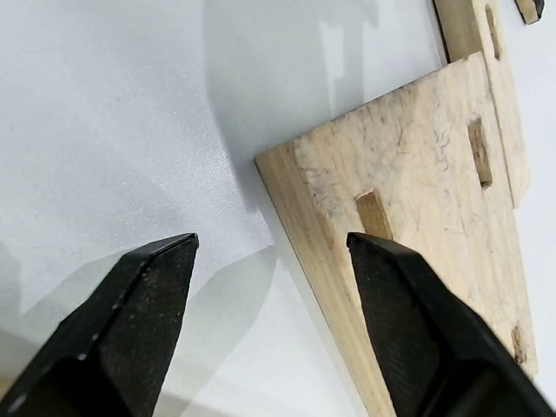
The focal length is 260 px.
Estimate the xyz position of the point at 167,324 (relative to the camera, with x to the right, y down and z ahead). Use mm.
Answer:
(-32, 29, 78)

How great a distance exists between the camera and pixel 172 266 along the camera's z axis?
0.261 feet

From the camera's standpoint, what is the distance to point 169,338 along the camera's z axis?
8.1 cm

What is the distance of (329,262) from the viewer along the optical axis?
0.112 metres

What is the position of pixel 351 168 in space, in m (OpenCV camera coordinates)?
(0.033, -0.024, 0.113)

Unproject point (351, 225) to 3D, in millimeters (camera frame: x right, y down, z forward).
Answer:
(34, 0, 116)

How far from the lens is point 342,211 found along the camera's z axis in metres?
0.111

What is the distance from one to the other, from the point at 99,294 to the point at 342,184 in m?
0.091

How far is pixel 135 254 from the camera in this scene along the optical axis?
72 mm

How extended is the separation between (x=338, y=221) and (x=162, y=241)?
68 mm

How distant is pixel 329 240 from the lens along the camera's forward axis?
110 millimetres

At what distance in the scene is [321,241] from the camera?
0.112 meters

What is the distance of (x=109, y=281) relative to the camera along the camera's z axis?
0.063 metres

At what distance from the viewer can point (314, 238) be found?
0.114 meters

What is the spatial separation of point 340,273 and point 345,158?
0.159ft

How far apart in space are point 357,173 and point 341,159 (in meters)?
0.011
